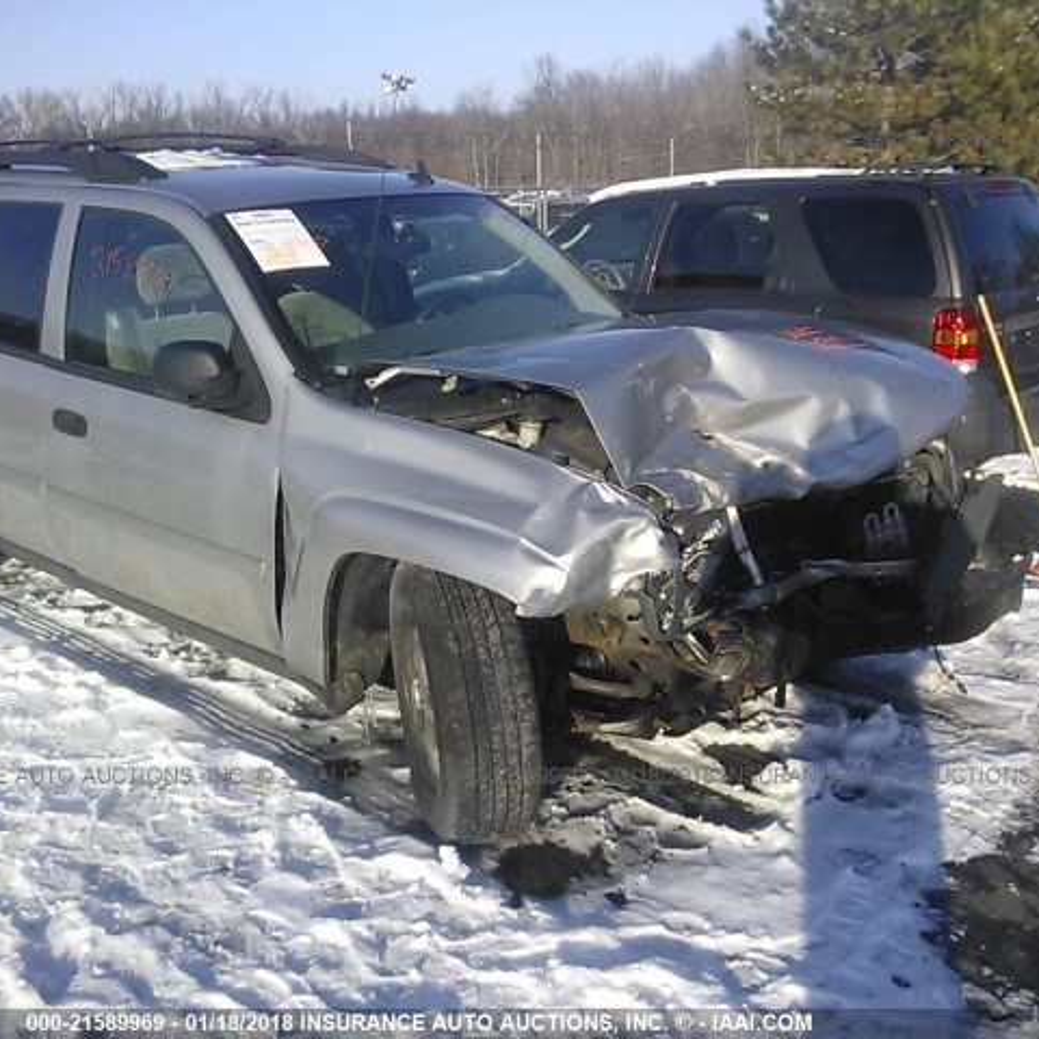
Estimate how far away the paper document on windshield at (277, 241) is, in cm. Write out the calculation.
Opposite edges: (224, 217), (330, 265)
True span ≈ 38.9 cm
Span in pixels = √((330 − 224)² + (265 − 217)²) = 116 px
Focal length ≈ 1200 px
Distance from the camera = focal length × true span / span in pixels = 1200 × 38.9 / 116 = 402.4 cm
